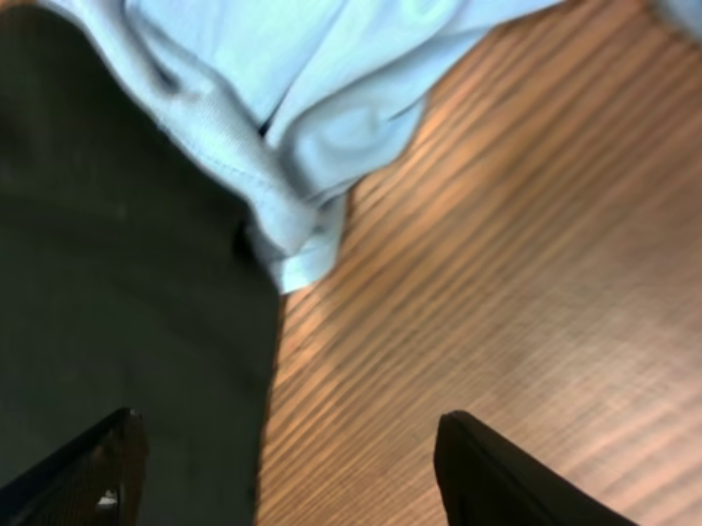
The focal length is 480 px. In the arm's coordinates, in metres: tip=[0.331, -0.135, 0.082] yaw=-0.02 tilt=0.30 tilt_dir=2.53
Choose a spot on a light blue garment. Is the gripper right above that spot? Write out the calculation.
Light blue garment: at (285, 94)
Where the gripper would land: (351, 292)
Gap right in the image ≈ -0.021 m
Gap up in the image ≈ 0.071 m
Image right, in the arm's axes = (cos(yaw), sin(yaw)) = (cos(-0.02), sin(-0.02)) = (1.000, -0.020)
Image up, in the arm's axes = (-sin(yaw), cos(yaw)) = (0.020, 1.000)
Move = gap right × image right + gap up × image up = -0.021 × (1.000, -0.020) + 0.071 × (0.020, 1.000) = (-0.020, 0.071) m
Target = tip + move = (0.331, -0.135) + (-0.020, 0.071) = (0.311, -0.064) m
Length of the move = √((-0.020)² + 0.071²) = 0.074 m
Lined up (within 0.02 m)? 0.074 ≥ 0.02, so no
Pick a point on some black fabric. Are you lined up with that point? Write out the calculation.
Black fabric: at (48, 297)
Where the gripper would land: (351, 292)
Gap right in the image ≈ -0.141 m
Gap up in the image ≈ -0.017 m
Image right, in the arm's axes = (cos(yaw), sin(yaw)) = (cos(-0.02), sin(-0.02)) = (1.000, -0.020)
Image up, in the arm's axes = (-sin(yaw), cos(yaw)) = (0.020, 1.000)
Move = gap right × image right + gap up × image up = -0.141 × (1.000, -0.020) + (-0.017) × (0.020, 1.000) = (-0.141, -0.014) m
Target = tip + move = (0.331, -0.135) + (-0.141, -0.014) = (0.190, -0.149) m
Length of the move = √((-0.141)² + (-0.014)²) = 0.142 m
Lined up (within 0.02 m)? 0.142 ≥ 0.02, so no
